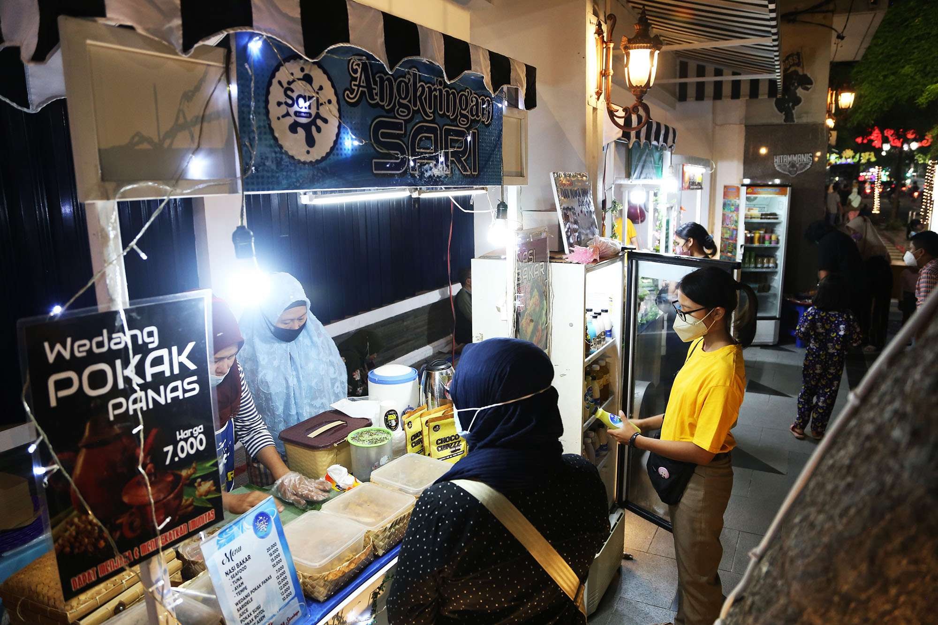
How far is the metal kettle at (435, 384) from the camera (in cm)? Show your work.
Endpoints: (439, 359), (431, 409)
Real size ≈ 33.0 cm
Size in the image = √((439 − 431)² + (409 − 359)²) = 51 px
Focal length ≈ 610 px
Depth = focal length × real size / size in the image = 610 × 33.0 / 51 = 394.7 cm
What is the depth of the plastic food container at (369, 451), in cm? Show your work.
Endpoints: (369, 426), (368, 481)
Real size ≈ 27.3 cm
Size in the image = √((369 − 368)² + (481 − 426)²) = 55 px
Depth = focal length × real size / size in the image = 610 × 27.3 / 55 = 302.8 cm
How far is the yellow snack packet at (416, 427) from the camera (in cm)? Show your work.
Endpoints: (419, 406), (417, 453)
Real size ≈ 25.4 cm
Size in the image = √((419 − 417)² + (453 − 406)²) = 47 px
Depth = focal length × real size / size in the image = 610 × 25.4 / 47 = 329.7 cm
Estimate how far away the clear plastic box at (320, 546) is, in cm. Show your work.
Endpoints: (285, 535), (366, 535)
Real size ≈ 32.2 cm
Size in the image = 366 − 285 = 81 px
Depth = focal length × real size / size in the image = 610 × 32.2 / 81 = 242.5 cm
